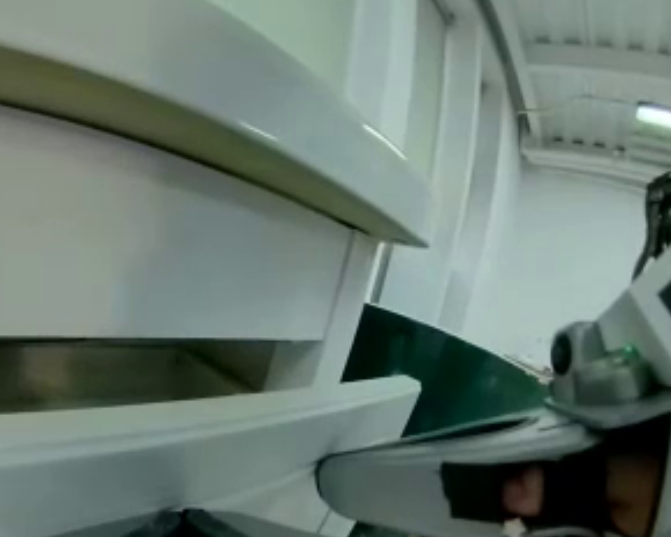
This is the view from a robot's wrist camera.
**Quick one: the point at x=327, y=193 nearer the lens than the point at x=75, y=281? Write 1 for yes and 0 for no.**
0

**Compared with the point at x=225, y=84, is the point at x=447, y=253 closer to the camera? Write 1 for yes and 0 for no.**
0

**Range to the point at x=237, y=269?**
The estimated depth of the point at x=237, y=269 from the camera is 18.9 centimeters.

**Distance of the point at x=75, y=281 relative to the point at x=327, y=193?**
The real-world distance between the point at x=327, y=193 and the point at x=75, y=281 is approximately 13.8 centimeters.

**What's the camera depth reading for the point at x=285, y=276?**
The point at x=285, y=276 has a depth from the camera of 22.5 centimeters.

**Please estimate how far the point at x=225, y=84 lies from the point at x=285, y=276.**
A straight line from the point at x=225, y=84 to the point at x=285, y=276 would be 12.7 centimeters long.

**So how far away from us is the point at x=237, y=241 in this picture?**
The camera sees the point at x=237, y=241 at a depth of 18.5 centimeters.

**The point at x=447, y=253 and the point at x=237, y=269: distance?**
The real-world distance between the point at x=447, y=253 and the point at x=237, y=269 is approximately 193.0 centimeters.

